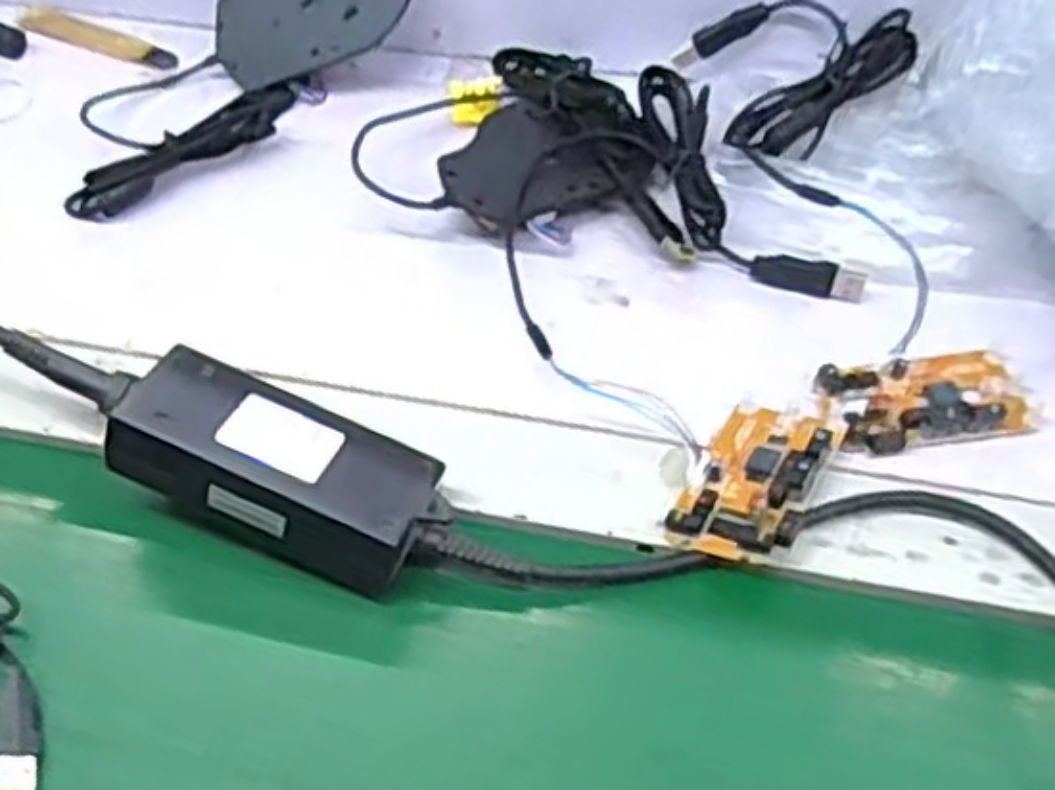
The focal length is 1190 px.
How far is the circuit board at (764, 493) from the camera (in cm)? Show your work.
Edge pixels: (816, 405), (740, 562)
True size ≈ 6.5 cm
Apparent size = √((816 - 740)² + (562 - 405)²) = 174 px
Distance = focal length × true size / apparent size = 1190 × 6.5 / 174 = 44.5 cm
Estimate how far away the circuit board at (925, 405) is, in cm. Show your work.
Edge pixels: (822, 404), (1020, 385)
True size ≈ 7.8 cm
Apparent size = √((1020 - 822)² + (404 - 385)²) = 199 px
Distance = focal length × true size / apparent size = 1190 × 7.8 / 199 = 46.6 cm
